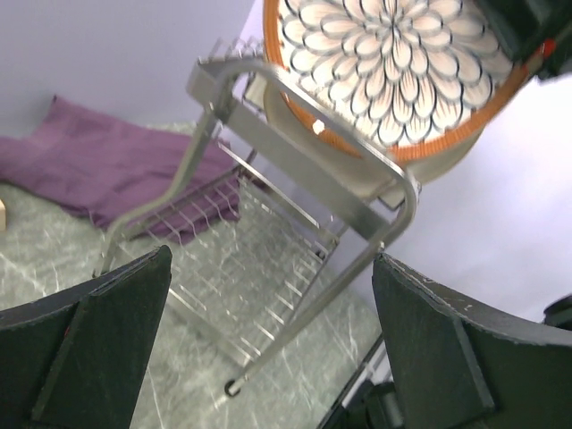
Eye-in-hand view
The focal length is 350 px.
Query: Which is at less depth: the spot at column 424, row 342 or the spot at column 193, row 269?
Options: the spot at column 193, row 269 | the spot at column 424, row 342
Result: the spot at column 424, row 342
Query: Which is at less depth: the spot at column 548, row 323 or the spot at column 41, row 223?
Options: the spot at column 548, row 323 | the spot at column 41, row 223
Result: the spot at column 548, row 323
Query: Which is at less depth: the spot at column 238, row 232 or the spot at column 61, row 160?
Options: the spot at column 61, row 160 | the spot at column 238, row 232
Result: the spot at column 61, row 160
Query: Report the depth value at the spot at column 302, row 157.
Options: 0.309 m | 0.198 m
Result: 0.309 m
Query: What is the Euclidean distance between the spot at column 41, row 223 and the spot at column 238, row 232?
Options: 2.015 m | 0.343 m | 0.618 m | 1.116 m
Result: 0.343 m
